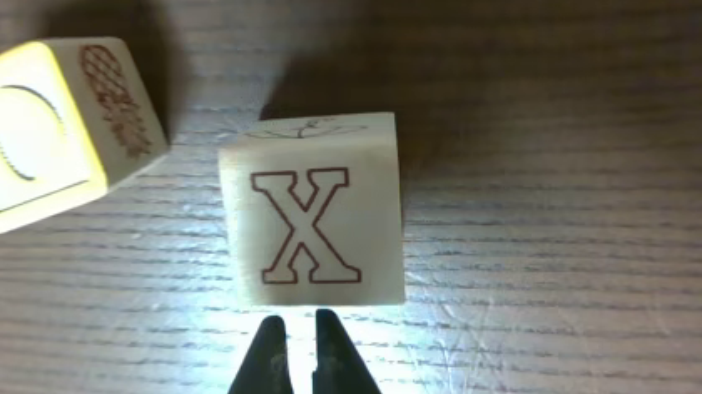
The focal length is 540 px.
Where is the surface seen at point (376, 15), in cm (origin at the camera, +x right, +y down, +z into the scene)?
(0.5, -3.7, 11.1)

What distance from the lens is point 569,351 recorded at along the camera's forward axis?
129 mm

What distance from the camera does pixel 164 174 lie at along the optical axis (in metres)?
0.123

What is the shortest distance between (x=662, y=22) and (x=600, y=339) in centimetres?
6.8

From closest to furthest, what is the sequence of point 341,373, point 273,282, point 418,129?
point 341,373
point 273,282
point 418,129

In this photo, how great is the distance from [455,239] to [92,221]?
0.283 feet

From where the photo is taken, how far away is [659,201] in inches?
4.66

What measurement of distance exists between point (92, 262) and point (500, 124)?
0.102 meters

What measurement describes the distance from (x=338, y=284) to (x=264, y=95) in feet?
0.152

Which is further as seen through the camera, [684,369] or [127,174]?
[684,369]

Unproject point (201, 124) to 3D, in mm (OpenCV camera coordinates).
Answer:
(-34, -16, 119)

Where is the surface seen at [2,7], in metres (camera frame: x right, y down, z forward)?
(-0.081, -0.044, 0.114)

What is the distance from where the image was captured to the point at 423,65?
4.45 inches

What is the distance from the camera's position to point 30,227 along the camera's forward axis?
13.0cm

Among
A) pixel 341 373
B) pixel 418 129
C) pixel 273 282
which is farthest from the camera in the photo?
pixel 418 129

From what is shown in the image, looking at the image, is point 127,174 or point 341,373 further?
point 127,174

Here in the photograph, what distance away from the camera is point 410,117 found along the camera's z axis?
0.116 m

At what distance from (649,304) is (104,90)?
122mm

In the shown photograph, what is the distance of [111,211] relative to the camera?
0.127 metres

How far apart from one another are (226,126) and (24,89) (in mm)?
43

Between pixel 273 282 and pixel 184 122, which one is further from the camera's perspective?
pixel 184 122

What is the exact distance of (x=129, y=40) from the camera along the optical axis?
0.115 metres

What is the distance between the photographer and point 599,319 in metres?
0.127
